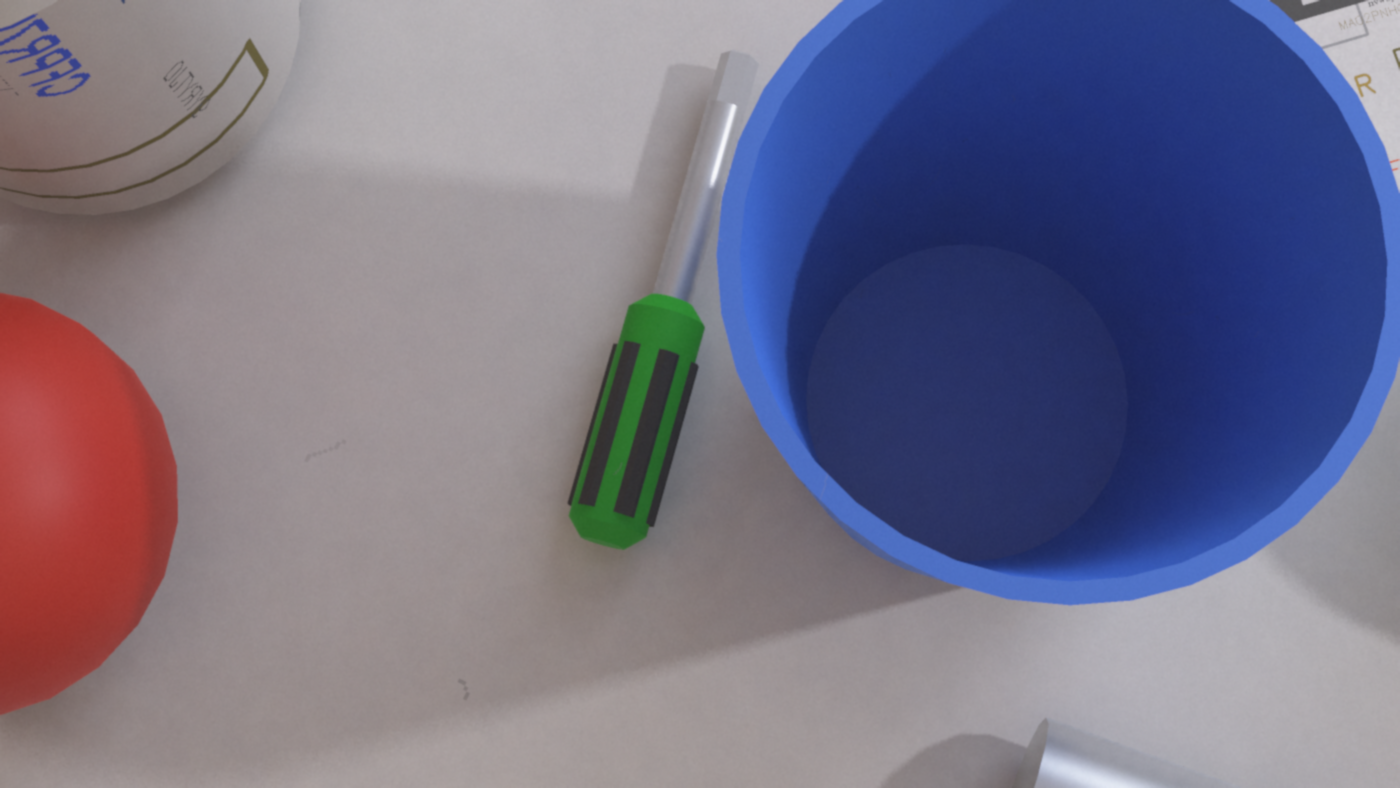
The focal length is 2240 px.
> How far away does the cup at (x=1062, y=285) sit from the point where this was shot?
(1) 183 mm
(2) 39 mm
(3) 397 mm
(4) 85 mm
(3) 397 mm
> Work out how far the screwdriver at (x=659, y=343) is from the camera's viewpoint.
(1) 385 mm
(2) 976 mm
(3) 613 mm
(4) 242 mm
(1) 385 mm
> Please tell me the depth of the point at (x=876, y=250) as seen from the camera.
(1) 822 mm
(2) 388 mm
(2) 388 mm
